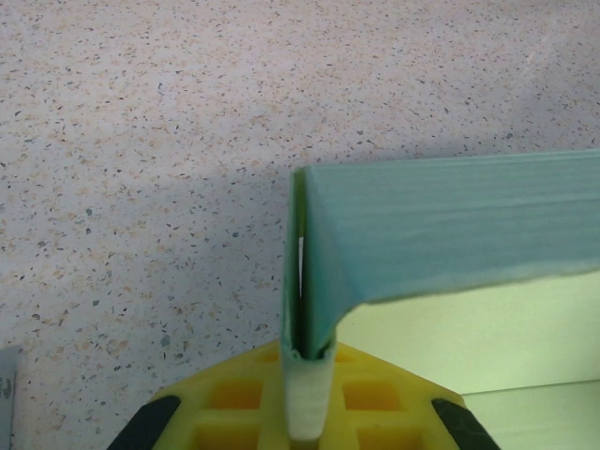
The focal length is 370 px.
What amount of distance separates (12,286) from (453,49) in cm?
34.4

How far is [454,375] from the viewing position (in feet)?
0.516

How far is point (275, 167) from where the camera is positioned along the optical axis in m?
0.222

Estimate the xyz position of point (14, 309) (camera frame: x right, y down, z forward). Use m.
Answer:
(-0.132, 0.040, 0.167)

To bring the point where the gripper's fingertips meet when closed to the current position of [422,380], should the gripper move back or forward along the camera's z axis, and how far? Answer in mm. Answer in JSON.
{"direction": "back", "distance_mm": 24}

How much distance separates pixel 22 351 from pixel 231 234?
4.17 inches

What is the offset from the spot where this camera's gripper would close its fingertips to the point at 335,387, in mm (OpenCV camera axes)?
(5, -5, -27)

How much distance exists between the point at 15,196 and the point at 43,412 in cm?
11.5

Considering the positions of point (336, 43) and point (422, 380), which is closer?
point (422, 380)

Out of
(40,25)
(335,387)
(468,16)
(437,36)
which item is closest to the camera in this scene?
(335,387)

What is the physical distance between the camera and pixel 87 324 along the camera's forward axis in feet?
0.549

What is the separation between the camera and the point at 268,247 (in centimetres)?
19.6

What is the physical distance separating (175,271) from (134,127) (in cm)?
10.3

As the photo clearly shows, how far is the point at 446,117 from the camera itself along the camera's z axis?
0.852 ft

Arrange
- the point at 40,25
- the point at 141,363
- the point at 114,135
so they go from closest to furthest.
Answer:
the point at 141,363
the point at 114,135
the point at 40,25

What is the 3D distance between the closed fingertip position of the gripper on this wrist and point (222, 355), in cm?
8.6

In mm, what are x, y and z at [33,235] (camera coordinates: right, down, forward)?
(-137, 6, 186)

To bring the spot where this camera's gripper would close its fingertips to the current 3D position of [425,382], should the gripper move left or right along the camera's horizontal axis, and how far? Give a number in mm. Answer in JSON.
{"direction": "right", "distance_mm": 22}

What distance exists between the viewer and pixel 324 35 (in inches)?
11.55

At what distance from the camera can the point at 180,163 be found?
0.712 ft

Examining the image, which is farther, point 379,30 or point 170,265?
point 379,30

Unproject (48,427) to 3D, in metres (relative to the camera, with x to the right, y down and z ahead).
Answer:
(-0.102, 0.083, 0.147)

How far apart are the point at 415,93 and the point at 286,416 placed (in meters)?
0.262

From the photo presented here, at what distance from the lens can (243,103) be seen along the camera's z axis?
246 millimetres

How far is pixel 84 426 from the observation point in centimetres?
14.8

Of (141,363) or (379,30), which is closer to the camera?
(141,363)

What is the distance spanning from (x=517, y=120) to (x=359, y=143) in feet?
0.416
